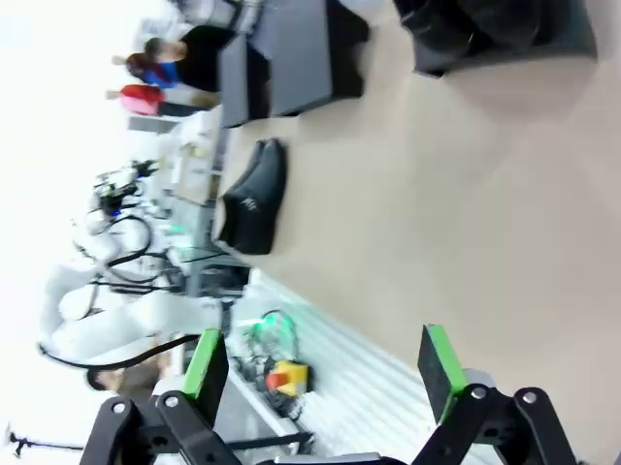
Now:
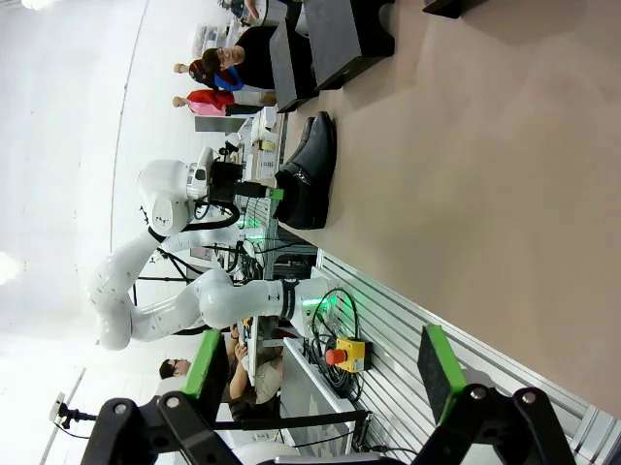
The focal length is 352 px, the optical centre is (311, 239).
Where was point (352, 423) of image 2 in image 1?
[296, 444]
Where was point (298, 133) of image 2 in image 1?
[244, 152]
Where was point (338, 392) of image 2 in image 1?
[277, 413]
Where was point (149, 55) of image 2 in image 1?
[88, 45]
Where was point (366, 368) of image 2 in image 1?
[307, 391]
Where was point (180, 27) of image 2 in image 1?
[123, 19]
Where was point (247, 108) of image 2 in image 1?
[178, 108]
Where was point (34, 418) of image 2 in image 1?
out of view
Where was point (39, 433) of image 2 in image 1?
out of view
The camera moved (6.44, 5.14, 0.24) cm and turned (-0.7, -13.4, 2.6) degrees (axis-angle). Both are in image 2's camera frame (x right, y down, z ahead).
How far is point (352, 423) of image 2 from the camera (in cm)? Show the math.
Same point in image 1: (296, 444)
Lens distortion: too large to triangulate
Estimated depth ≈ 76.8 cm
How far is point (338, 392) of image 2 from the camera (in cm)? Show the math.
Same point in image 1: (277, 413)
Lens distortion: too large to triangulate
Estimated depth ≈ 91.7 cm
